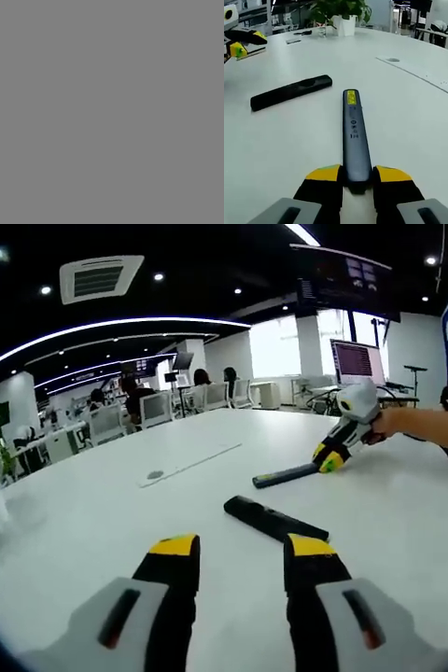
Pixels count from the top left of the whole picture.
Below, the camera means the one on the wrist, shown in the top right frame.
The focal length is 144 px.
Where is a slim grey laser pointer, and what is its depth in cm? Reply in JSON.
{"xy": [354, 134], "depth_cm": 14.5}
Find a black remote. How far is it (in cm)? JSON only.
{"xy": [292, 92], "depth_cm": 21.6}
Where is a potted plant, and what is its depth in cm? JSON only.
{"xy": [339, 5], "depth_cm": 59.8}
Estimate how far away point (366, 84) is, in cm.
26.9
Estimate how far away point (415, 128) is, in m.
0.171
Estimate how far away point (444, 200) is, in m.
0.090
